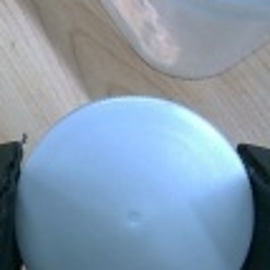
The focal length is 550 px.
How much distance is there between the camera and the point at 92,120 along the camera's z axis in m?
0.088

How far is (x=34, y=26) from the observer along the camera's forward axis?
0.230m

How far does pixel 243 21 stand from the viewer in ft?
0.766

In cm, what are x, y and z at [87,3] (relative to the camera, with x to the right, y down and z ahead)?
(-2.1, -5.5, 23.3)

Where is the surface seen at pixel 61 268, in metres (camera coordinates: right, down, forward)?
(-0.012, 0.021, 0.085)

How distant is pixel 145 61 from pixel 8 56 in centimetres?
5.7

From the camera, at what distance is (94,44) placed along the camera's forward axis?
0.231 m

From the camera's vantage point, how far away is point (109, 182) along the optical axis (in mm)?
85

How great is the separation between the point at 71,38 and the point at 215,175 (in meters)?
0.155

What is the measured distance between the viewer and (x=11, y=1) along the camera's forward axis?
23.1cm

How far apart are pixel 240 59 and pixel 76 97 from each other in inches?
2.72

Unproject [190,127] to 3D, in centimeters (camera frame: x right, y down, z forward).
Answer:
(0.9, -0.1, 8.9)

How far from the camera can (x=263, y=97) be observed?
231 mm

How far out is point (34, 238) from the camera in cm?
8.6

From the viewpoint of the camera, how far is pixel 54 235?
8.5 centimetres
